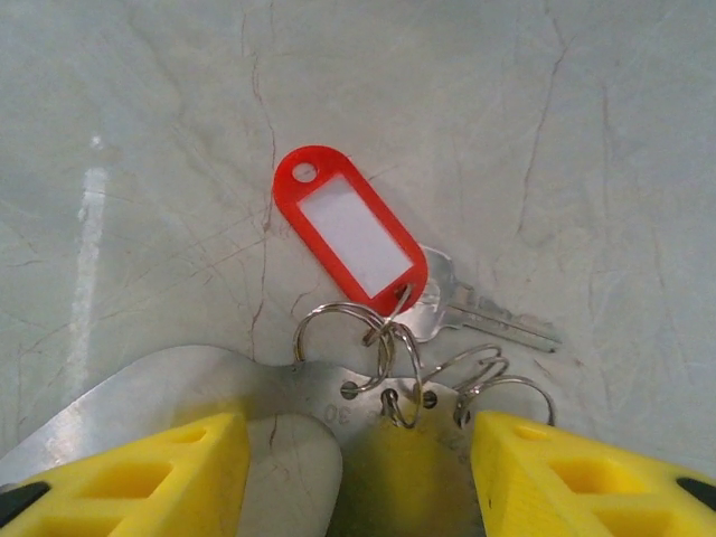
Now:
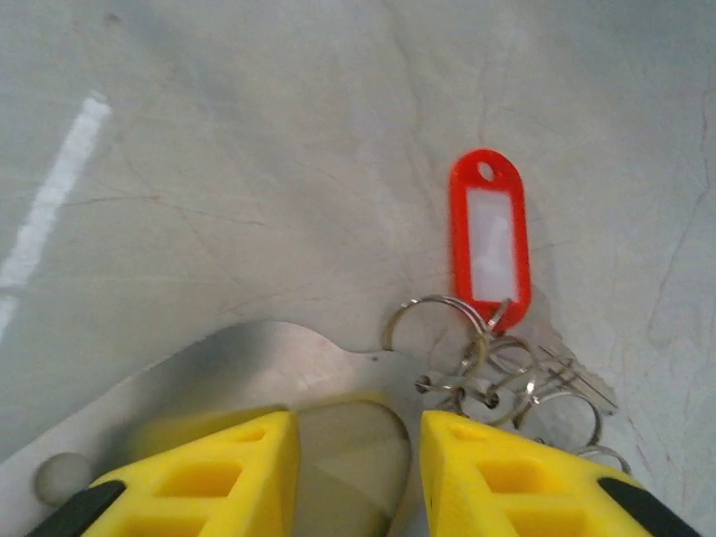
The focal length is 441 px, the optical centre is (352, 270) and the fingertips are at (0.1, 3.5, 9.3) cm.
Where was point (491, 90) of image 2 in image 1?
[258, 41]
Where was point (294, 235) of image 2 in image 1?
[74, 261]
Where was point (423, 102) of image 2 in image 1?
[181, 83]
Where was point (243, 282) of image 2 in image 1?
[33, 321]
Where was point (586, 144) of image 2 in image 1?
[391, 57]
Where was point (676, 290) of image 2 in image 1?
[547, 177]
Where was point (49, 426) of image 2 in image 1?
out of view
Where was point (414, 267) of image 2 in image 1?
[212, 252]
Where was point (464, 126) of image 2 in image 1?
[235, 91]
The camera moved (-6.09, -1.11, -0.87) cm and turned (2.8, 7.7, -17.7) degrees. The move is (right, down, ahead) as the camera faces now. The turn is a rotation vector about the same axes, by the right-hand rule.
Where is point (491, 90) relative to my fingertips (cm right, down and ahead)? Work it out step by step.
Match in image 1: (258, 41)
Lens distortion: small
Without the rotation = (258, 41) rotated by (-2.8, -7.7, 17.7) degrees = (270, 35)
Shift in x = 270 - 491 = -221 px
Pixels from centre = 270 - 352 = -82 px
Depth = (focal length × move right - pixels from centre × move ahead) / shift = (441 × (-6.09) - (-82) × (-0.87)) / (-221) = (-2685.69 - 71.34) / (-221) = -2757.03 / (-221) = 12.5 cm
Right of the camera = (x - centre x) × depth / focal length = (491 - 352) × 12.5 / 441 = 3.9 cm
Down from the camera = (y - centre y) × depth / focal length = (90 - 270) × 12.5 / 441 = -5.1 cm
Offset = (right, down, depth) - fingertips = (3.9, -5.1, 12.5) - (0.1, 3.5, 9.3) = (3.8, -8.6, 3.2) cm
Would the fingertips close on that exact spot? no
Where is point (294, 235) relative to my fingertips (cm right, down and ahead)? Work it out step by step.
Match in image 1: (74, 261)
Lens distortion: small
Without the rotation = (74, 261) rotated by (-2.8, -7.7, 17.7) degrees = (0, 181)
Shift in x = 0 - 294 = -294 px
Pixels from centre = 0 - 352 = -352 px
Depth = (focal length × move right - pixels from centre × move ahead) / shift = (441 × (-6.09) - (-352) × (-0.87)) / (-294) = (-2685.69 - 306.24) / (-294) = -2991.93 / (-294) = 10.2 cm
Right of the camera = (x - centre x) × depth / focal length = (294 - 352) × 10.2 / 441 = -1.3 cm
Down from the camera = (y - centre y) × depth / focal length = (235 - 270) × 10.2 / 441 = -0.8 cm
Offset = (right, down, depth) - fingertips = (-1.3, -0.8, 10.2) - (0.1, 3.5, 9.3) = (-1.4, -4.3, 0.9) cm
Would the fingertips close on that exact spot? no
